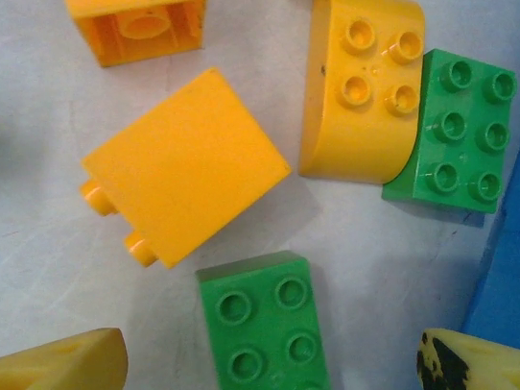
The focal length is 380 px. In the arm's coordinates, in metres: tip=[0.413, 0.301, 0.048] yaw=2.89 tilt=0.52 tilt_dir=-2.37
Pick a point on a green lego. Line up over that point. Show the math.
Green lego: pixel (259, 308)
Spot straight below the gripper: (259, 334)
Offset right in the image ≈ 0.000 m
Offset up in the image ≈ 0.007 m
Image right, in the arm's axes = (cos(yaw), sin(yaw)) = (cos(2.89), sin(2.89)) = (-0.969, 0.249)
Image up, in the arm's axes = (-sin(yaw), cos(yaw)) = (-0.249, -0.969)
Move = offset right · image right + offset up · image up = 0.000 · (-0.969, 0.249) + 0.007 · (-0.249, -0.969) = (-0.002, -0.007) m
Goal = tip + move = (0.413, 0.301) + (-0.002, -0.007) = (0.411, 0.294) m
Distance to move = √((-0.002)² + (-0.007)²) = 0.007 m
Already lined up (within 0.02 m)? 0.007 < 0.02, so yes
